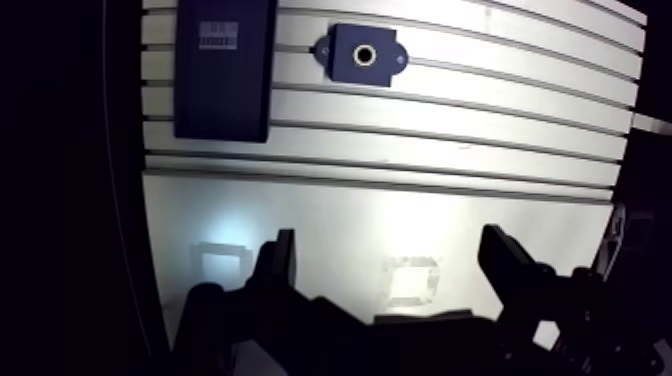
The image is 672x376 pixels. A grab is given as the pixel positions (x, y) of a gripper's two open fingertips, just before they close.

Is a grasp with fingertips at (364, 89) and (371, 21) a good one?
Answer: Yes

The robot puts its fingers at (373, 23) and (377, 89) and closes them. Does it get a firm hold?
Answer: Yes

